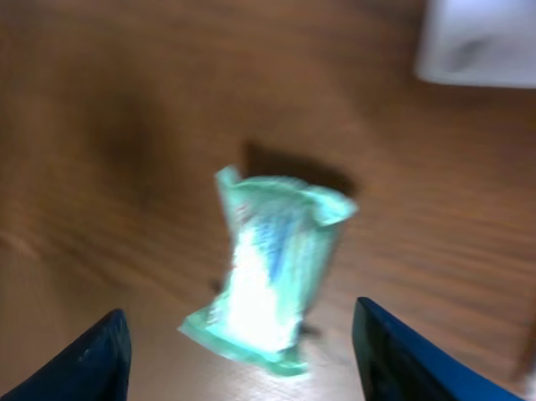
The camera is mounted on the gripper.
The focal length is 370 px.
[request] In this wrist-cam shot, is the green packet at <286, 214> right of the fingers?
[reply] yes
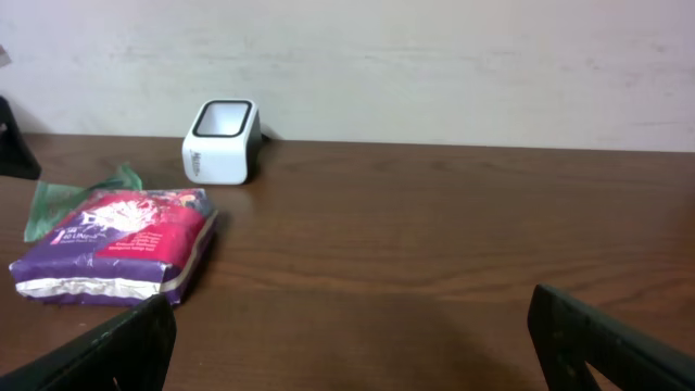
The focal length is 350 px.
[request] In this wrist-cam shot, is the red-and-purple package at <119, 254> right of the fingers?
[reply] no
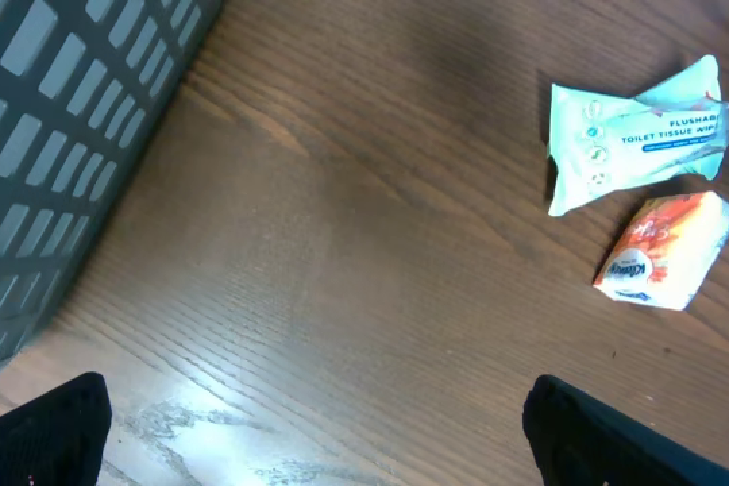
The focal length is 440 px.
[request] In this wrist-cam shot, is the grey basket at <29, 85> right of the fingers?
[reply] no
